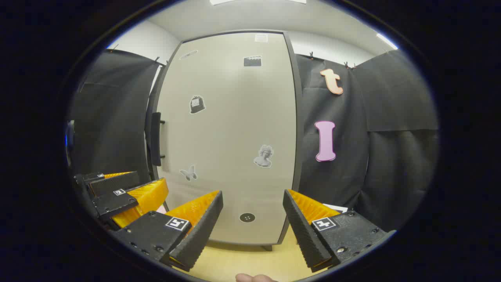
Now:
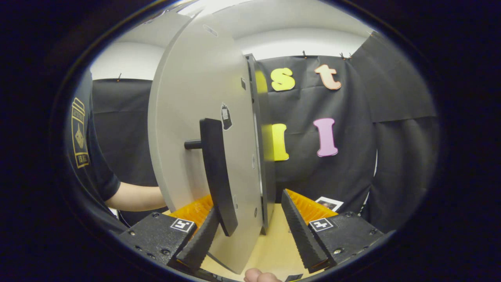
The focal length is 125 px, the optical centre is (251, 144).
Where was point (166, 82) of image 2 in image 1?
moved
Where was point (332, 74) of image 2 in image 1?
[336, 79]
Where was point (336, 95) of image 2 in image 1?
[337, 100]
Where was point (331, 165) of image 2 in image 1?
[326, 170]
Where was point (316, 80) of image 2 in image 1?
[320, 82]
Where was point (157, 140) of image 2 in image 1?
moved
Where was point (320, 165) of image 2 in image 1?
[315, 168]
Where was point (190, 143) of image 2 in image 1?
moved
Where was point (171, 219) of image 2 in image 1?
on the gripper
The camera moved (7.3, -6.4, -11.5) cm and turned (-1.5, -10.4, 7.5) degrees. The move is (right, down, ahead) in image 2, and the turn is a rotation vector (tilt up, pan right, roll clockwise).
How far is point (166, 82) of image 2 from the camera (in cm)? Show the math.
In image 1: it moved, so can't triangulate
Estimated depth ≈ 8.7 cm
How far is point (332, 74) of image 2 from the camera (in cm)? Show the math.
In image 1: (336, 79)
Lens distortion: too large to triangulate
Estimated depth ≈ 64.5 cm
